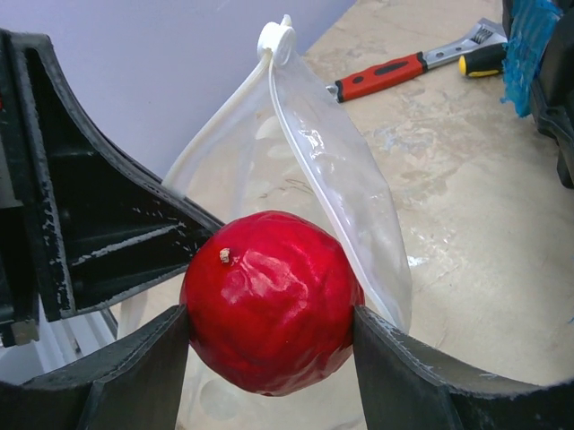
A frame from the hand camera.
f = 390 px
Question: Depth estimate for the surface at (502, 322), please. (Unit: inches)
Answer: Roughly 11.8 in.

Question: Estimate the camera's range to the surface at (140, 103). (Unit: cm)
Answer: It's about 48.4 cm away.

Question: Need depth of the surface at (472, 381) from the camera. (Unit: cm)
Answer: It's about 7.1 cm away.

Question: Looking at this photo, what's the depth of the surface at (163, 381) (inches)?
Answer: 4.1 in.

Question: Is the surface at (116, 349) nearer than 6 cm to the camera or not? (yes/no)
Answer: No.

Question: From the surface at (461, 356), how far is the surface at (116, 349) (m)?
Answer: 0.280 m or so.

